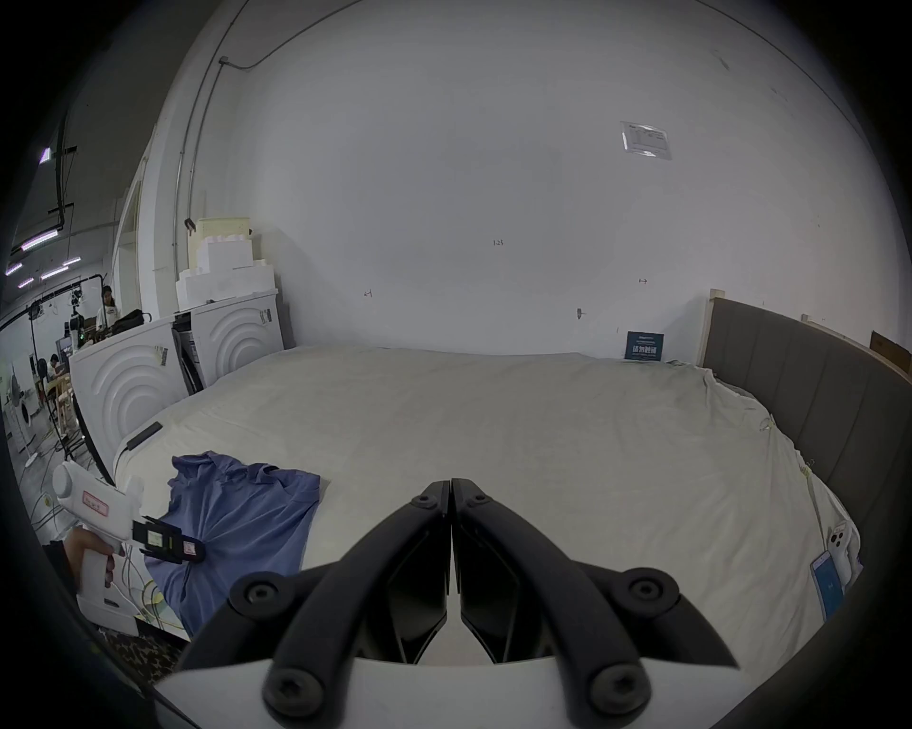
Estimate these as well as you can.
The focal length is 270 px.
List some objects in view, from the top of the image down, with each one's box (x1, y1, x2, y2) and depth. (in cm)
1. white washing machine: [183, 289, 284, 387], 102.1 cm
2. dark blue box: [625, 332, 664, 361], 98.7 cm

